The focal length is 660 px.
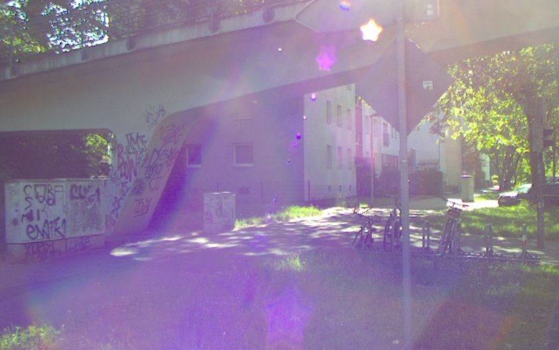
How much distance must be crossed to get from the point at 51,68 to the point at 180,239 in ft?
16.2

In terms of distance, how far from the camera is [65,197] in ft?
41.8

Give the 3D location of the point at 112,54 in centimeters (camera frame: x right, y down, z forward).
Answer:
(-384, -266, 1513)

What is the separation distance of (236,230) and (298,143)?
65.7 ft

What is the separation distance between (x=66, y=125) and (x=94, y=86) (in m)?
1.25

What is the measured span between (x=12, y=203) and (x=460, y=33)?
924 cm

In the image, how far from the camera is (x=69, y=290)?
29.3ft

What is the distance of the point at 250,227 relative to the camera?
1928 centimetres

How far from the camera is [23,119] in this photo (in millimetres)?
17527

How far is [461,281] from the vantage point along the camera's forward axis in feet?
28.1

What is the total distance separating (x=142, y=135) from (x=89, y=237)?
3.53m

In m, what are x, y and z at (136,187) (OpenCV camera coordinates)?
(-3.57, 0.31, 16.58)

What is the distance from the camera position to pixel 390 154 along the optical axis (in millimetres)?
61437

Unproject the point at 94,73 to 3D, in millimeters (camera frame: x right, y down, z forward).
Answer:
(-4671, -2461, 16686)

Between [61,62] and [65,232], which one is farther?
[61,62]

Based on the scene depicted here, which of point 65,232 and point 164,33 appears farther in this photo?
point 164,33

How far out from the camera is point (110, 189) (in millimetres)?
16563

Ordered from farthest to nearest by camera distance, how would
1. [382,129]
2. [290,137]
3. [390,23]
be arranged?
[382,129], [290,137], [390,23]

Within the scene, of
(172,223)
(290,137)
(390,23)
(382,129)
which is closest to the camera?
(390,23)

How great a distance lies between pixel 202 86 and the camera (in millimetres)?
15622

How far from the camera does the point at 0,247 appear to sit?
12355 millimetres

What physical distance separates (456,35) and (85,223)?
8391 millimetres

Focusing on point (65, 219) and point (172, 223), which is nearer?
point (65, 219)
